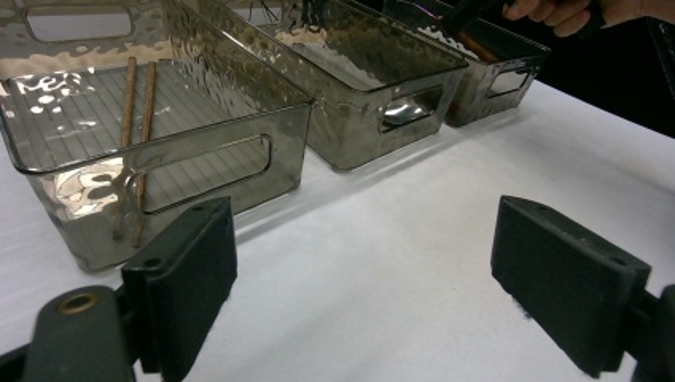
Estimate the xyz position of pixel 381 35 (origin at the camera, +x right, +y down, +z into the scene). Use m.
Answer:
(0.052, -0.183, 0.405)

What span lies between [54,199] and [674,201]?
511mm

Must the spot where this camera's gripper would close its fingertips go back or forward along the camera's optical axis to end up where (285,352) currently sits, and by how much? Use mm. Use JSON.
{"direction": "forward", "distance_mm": 65}

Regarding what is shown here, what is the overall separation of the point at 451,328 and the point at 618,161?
342mm

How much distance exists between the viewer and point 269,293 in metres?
0.202

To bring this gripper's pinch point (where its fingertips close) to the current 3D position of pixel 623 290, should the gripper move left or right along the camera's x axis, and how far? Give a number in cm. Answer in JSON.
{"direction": "right", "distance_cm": 4.3}

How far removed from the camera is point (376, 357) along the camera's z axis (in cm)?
18.4

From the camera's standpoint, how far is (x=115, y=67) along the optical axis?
0.363 meters

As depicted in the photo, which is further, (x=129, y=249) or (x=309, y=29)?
(x=309, y=29)

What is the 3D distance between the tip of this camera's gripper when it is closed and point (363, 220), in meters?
0.147

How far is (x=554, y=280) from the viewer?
0.077m

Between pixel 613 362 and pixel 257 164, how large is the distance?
0.251 meters

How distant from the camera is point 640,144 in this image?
0.442 meters

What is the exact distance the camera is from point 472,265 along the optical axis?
0.244 m

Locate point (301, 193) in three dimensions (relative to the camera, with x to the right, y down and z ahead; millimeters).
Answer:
(-28, 1, 270)

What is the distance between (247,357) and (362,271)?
86 millimetres

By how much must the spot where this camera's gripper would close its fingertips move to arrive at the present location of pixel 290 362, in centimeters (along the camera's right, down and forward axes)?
(-3.3, 8.0, 6.2)

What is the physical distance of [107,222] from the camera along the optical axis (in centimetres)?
17.5

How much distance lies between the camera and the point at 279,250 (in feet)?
0.743

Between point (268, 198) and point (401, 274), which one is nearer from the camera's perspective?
point (401, 274)

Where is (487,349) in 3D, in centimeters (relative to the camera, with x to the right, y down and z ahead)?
(8.7, 9.1, 19.8)

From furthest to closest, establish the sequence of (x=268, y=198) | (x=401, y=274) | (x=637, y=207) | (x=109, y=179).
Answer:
1. (x=637, y=207)
2. (x=268, y=198)
3. (x=401, y=274)
4. (x=109, y=179)

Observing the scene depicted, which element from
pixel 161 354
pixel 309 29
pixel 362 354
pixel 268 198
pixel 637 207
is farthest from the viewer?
pixel 309 29

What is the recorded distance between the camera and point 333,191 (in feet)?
0.910

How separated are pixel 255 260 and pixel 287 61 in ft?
0.546

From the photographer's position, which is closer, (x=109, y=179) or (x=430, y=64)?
(x=109, y=179)

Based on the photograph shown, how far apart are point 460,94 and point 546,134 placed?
0.452 ft
